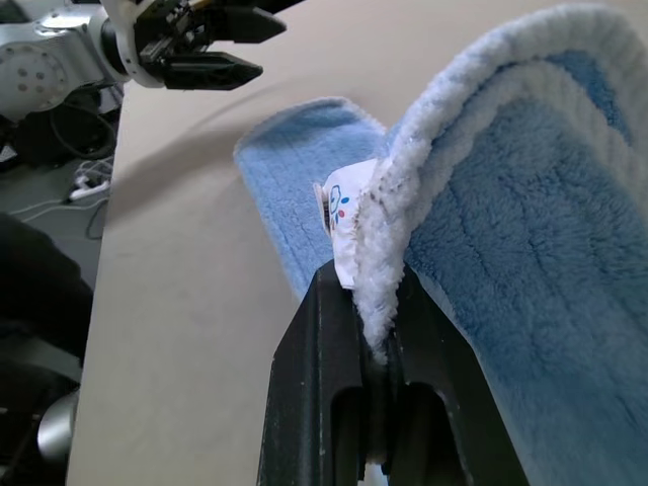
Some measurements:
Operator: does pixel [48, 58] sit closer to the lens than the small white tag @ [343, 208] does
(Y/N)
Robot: N.
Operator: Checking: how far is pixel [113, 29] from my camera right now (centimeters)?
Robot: 29.6cm.
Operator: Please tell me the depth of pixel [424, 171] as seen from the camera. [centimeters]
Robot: 6.5cm.
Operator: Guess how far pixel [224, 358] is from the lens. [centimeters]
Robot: 20.3cm.
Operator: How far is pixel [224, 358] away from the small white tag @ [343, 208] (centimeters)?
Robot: 14.7cm.
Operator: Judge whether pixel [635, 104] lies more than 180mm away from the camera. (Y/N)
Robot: N.
